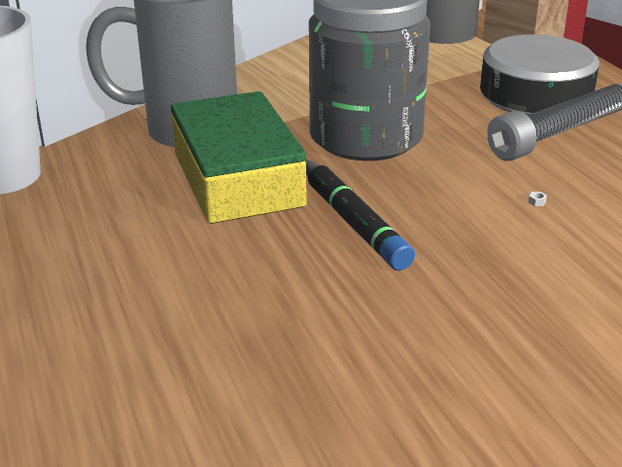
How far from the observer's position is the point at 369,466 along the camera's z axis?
1.294ft

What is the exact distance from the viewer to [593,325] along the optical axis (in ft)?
1.56

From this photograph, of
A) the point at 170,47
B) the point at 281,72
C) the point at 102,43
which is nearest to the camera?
the point at 170,47

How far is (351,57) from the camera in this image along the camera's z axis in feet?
1.91

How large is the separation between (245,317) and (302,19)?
0.41m

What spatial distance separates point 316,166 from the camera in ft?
1.93

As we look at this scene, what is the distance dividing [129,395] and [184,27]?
0.26 meters

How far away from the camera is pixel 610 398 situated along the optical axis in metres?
0.43

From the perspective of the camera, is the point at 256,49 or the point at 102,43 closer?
the point at 102,43

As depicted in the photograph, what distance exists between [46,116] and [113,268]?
169mm

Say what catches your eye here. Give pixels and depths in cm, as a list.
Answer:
- can (536,72): 66.4 cm
- marker (361,217): 53.8 cm

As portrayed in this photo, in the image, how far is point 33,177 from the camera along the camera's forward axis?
1.977 feet

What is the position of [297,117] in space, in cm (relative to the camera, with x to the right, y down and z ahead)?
(-1.0, -8.5, 68.3)

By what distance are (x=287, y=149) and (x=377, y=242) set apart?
0.09m

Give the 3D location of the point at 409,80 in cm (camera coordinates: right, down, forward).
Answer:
(6.3, -9.9, 59.8)

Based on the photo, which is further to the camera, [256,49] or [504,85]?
[256,49]

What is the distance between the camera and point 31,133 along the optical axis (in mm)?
587

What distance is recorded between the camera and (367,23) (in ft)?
1.88
